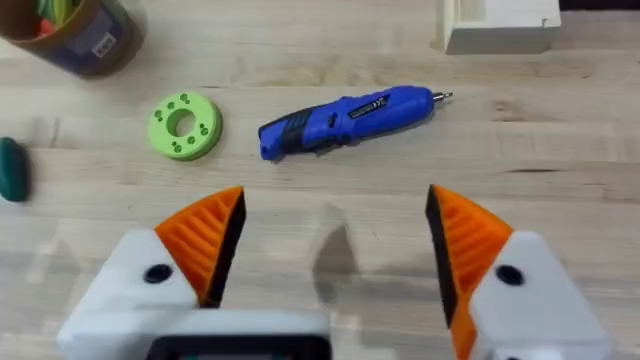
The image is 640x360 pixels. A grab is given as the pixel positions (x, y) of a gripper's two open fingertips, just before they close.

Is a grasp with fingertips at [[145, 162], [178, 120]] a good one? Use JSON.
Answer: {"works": false, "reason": "finger_hits_object"}

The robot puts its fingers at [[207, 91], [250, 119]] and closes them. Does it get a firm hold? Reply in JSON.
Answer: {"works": false, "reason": "slips"}

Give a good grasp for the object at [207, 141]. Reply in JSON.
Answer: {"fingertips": [[182, 177], [187, 122]]}

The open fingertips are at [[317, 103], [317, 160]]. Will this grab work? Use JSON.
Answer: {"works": true}

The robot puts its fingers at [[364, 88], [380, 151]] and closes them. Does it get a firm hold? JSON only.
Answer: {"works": true}

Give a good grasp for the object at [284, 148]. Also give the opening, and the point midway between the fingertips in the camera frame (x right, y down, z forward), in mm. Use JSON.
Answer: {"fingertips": [[344, 93], [351, 154]], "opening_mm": 77, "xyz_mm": [28, -60, 432]}

